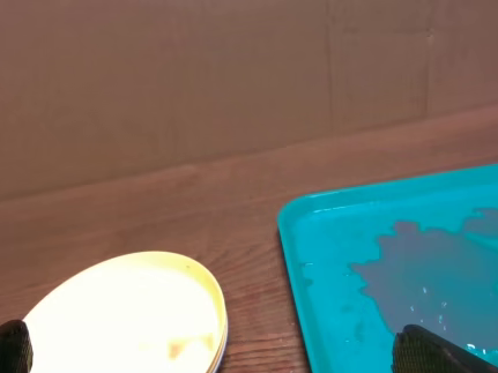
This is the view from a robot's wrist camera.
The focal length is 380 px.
**Quick sanity check: is the turquoise tray located at <441, 252> closer than 0.18 m to the end effector tips?**
No

